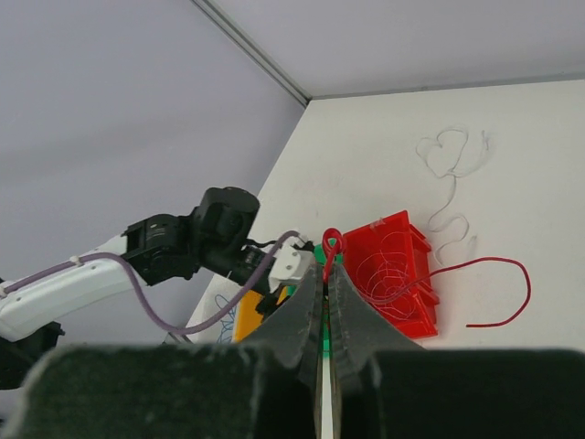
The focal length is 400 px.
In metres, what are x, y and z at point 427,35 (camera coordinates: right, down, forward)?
(0.243, -0.331, 0.689)

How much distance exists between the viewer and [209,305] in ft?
2.78

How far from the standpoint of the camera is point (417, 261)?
0.55 metres

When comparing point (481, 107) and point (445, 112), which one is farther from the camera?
point (445, 112)

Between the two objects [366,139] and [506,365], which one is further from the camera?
[366,139]

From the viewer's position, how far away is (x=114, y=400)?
32 mm

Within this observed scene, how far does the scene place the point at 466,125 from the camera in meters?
0.68

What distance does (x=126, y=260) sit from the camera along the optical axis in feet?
1.62

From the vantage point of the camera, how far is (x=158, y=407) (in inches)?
1.23

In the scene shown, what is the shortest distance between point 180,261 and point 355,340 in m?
0.46

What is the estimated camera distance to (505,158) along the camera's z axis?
591mm

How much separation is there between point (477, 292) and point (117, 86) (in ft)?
2.72

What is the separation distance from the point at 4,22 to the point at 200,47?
370 millimetres

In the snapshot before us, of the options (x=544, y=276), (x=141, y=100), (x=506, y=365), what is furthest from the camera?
(x=141, y=100)

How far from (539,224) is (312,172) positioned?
53.7 centimetres

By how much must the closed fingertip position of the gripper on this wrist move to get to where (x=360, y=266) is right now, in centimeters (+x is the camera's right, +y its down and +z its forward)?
(10.0, 5.8, 49.4)

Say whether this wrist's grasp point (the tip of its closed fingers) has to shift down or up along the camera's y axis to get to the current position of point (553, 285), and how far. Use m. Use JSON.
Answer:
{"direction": "down", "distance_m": 0.064}

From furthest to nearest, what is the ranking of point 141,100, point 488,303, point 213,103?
1. point 213,103
2. point 141,100
3. point 488,303

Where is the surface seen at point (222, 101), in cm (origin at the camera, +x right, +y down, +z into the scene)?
(-17.5, -29.9, 102.7)

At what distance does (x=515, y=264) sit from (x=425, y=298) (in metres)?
0.13

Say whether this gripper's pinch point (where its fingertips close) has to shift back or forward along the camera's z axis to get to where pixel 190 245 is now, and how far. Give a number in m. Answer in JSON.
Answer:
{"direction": "forward", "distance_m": 0.375}

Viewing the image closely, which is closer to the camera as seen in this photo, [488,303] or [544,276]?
[544,276]

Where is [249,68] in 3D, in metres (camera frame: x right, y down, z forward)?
(-0.111, -0.396, 1.051)

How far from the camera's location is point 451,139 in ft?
2.25

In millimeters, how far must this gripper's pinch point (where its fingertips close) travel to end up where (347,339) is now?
73

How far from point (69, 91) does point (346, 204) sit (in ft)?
2.00

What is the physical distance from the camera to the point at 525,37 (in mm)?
585
